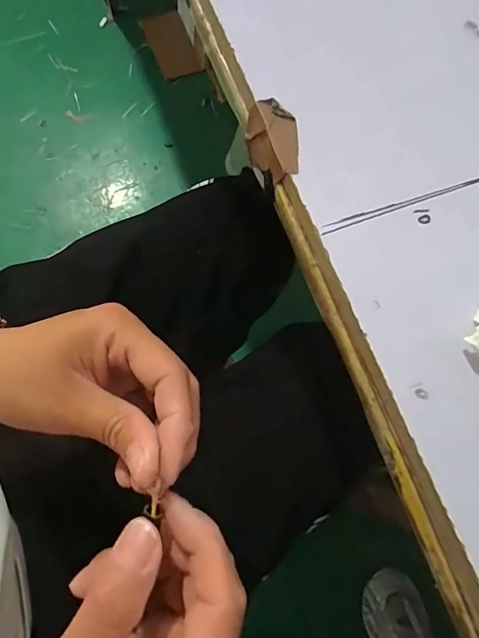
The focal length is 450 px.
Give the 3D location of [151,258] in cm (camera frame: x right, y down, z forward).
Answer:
(-8.9, -6.1, 42.6)

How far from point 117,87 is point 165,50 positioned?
15.8 centimetres

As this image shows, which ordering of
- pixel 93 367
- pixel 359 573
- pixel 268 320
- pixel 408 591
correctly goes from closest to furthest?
pixel 93 367 < pixel 268 320 < pixel 408 591 < pixel 359 573

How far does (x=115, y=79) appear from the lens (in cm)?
110.7

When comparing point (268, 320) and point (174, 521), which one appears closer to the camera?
point (174, 521)

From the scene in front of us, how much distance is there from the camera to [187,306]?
0.457m

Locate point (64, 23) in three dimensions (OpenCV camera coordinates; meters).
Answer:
(-0.495, -0.835, 1.130)

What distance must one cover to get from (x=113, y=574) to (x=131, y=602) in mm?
11

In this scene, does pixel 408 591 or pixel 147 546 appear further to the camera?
pixel 408 591

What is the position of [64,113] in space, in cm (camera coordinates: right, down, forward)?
(-45.4, -53.2, 106.2)

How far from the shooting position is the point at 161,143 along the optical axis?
3.508ft

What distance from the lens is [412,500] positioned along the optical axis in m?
0.246

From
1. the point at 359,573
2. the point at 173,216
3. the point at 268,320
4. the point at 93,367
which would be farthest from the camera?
the point at 359,573

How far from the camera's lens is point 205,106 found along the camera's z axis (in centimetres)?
112.0

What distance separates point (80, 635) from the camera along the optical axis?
0.170 m

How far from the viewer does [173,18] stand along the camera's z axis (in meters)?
1.110

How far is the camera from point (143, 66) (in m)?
1.128

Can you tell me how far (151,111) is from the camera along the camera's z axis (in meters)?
1.090

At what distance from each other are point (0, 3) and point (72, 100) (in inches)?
15.77

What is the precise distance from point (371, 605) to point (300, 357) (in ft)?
2.296

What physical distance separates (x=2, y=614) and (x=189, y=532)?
16.4cm

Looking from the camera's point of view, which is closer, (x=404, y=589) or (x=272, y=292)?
(x=272, y=292)

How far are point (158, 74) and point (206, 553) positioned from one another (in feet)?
3.962
